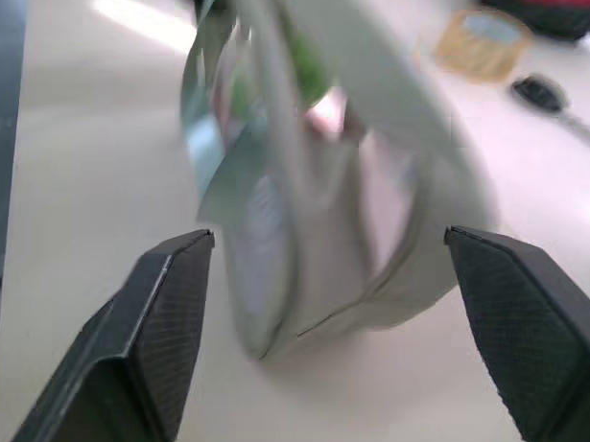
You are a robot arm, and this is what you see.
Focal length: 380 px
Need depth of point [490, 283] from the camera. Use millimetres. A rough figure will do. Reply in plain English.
The scene depth at point [490, 283] is 80 mm.
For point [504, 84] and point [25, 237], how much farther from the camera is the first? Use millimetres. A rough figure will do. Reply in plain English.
Behind point [25, 237], at a greater camera distance, sits point [504, 84], by 227 mm.
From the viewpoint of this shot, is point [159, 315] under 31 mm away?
no
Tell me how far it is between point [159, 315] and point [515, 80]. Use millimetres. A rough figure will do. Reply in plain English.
The real-world distance between point [159, 315] and point [515, 80] is approximately 553 mm.
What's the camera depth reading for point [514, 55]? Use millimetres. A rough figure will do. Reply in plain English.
The distance from the camera to point [514, 55] is 446 mm.
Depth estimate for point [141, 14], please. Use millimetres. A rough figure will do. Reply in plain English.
The distance from the camera to point [141, 14] is 439 mm.
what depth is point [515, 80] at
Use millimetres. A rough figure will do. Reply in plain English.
The range from the camera to point [515, 80] is 482 mm.
